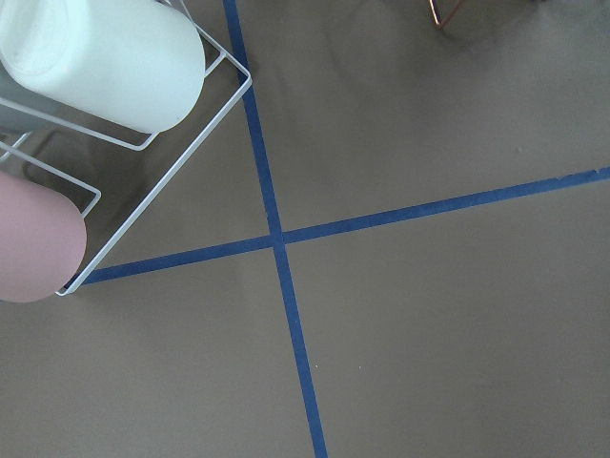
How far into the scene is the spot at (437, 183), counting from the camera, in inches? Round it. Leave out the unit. 14
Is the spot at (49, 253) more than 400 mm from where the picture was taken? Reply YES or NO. NO
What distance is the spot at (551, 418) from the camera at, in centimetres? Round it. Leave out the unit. 37
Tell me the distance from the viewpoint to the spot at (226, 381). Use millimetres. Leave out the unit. 360
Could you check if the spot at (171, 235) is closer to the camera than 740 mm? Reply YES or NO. YES
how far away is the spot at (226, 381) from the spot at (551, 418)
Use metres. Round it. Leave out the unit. 0.27
